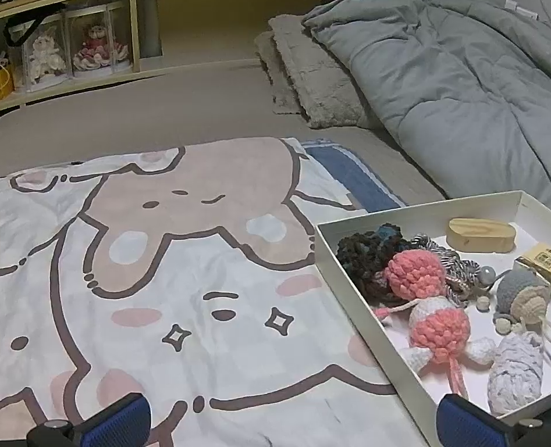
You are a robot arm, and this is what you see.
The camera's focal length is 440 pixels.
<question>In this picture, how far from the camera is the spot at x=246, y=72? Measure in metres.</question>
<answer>That's 1.157 metres.</answer>
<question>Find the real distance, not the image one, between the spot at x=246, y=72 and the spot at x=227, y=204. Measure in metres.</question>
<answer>My estimate is 0.701 metres.</answer>
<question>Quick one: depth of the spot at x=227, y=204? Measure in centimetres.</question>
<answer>Approximately 58.0 centimetres.</answer>
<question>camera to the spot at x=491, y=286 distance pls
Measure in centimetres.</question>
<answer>40.6 centimetres.</answer>
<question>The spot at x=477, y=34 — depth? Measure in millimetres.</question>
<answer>Roughly 813 millimetres.</answer>
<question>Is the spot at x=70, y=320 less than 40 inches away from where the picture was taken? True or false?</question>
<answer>True.</answer>
